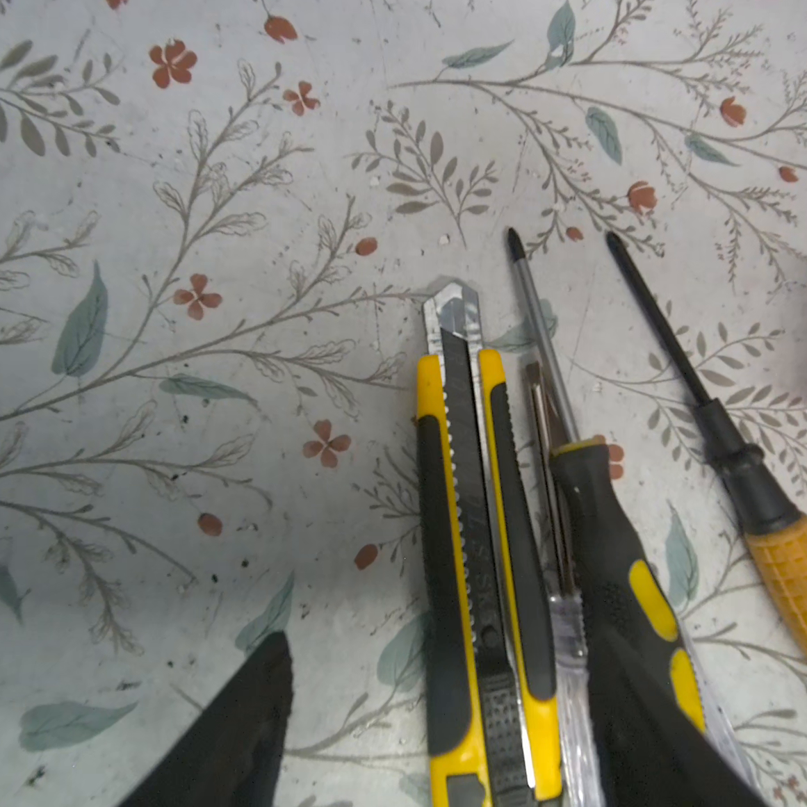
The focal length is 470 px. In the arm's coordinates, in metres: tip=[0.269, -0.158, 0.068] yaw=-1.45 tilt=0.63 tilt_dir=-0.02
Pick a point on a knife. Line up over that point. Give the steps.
Knife: pixel (461, 550)
Going straight down, the gripper lands at: (415, 589)
Offset right in the image ≈ 0.013 m
Offset up in the image ≈ 0.013 m
Image right, in the arm's axes = (cos(yaw), sin(yaw)) = (cos(-1.45), sin(-1.45)) = (0.121, -0.993)
Image up, in the arm's axes = (-sin(yaw), cos(yaw)) = (0.993, 0.121)
Move = offset right × image right + offset up × image up = 0.013 × (0.121, -0.993) + 0.013 × (0.993, 0.121) = (0.014, -0.011) m
Target = tip + move = (0.269, -0.158) + (0.014, -0.011) = (0.283, -0.169) m
Distance to move = √(0.014² + (-0.011)²) = 0.018 m
Already lined up (within 0.02 m)? 0.018 < 0.02, so yes
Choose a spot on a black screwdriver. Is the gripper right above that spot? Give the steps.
Black screwdriver: pixel (623, 587)
Going straight down, the gripper lands at: (415, 589)
Offset right in the image ≈ 0.055 m
Offset up in the image ≈ 0.005 m
Image right, in the arm's axes = (cos(yaw), sin(yaw)) = (cos(-1.45), sin(-1.45)) = (0.121, -0.993)
Image up, in the arm's axes = (-sin(yaw), cos(yaw)) = (0.993, 0.121)
Move = offset right × image right + offset up × image up = 0.055 × (0.121, -0.993) + 0.005 × (0.993, 0.121) = (0.012, -0.054) m
Target = tip + move = (0.269, -0.158) + (0.012, -0.054) = (0.281, -0.212) m
Distance to move = √(0.012² + (-0.054)²) = 0.055 m
Lined up (within 0.02 m)? 0.055 ≥ 0.02, so no
